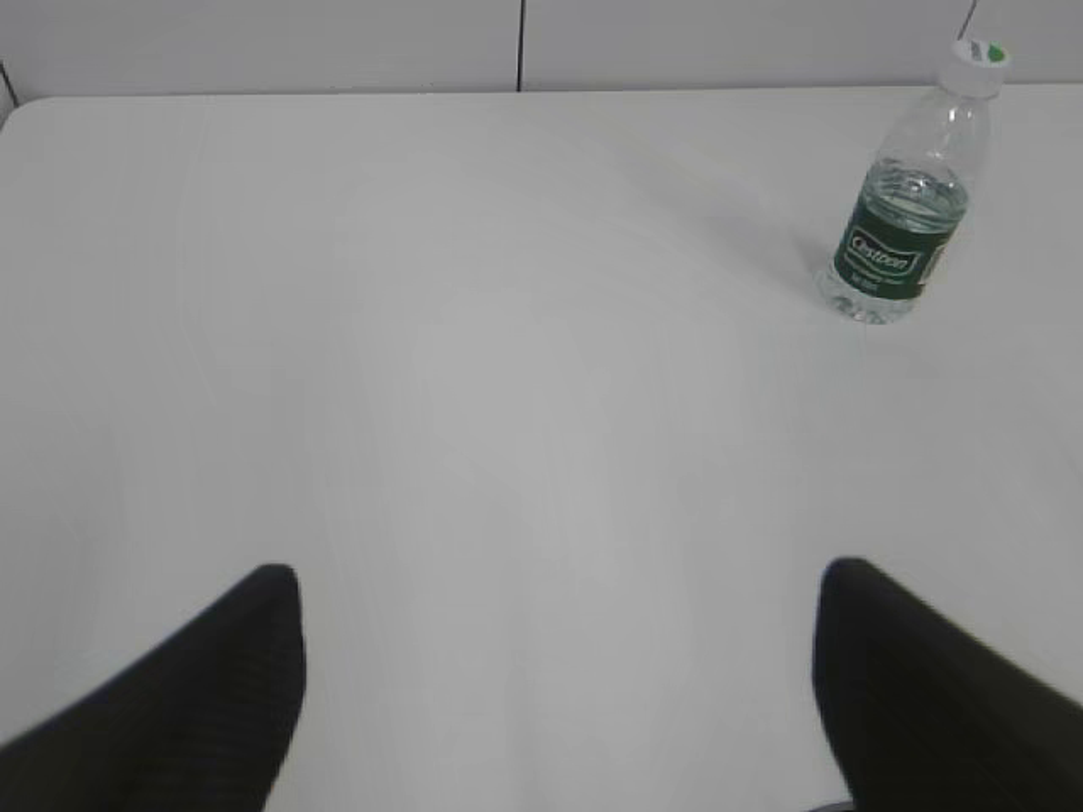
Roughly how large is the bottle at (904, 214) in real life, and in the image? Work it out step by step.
True span ≈ 17.3 cm
Endpoints: (854, 316), (991, 42)
Span in pixels = sqrt((991 - 854)^2 + (316 - 42)^2) = 306 px
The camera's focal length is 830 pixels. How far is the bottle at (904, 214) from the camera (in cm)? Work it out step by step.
Depth = focal length * true span / span in pixels = 830 * 17.3 / 306 = 46.9 cm
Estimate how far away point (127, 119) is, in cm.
65.9
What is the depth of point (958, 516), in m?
0.45
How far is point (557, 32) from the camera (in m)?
0.68
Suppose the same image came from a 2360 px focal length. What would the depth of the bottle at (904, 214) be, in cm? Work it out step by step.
Depth = focal length * true span / span in pixels = 2360 * 17.3 / 306 = 133.4 cm
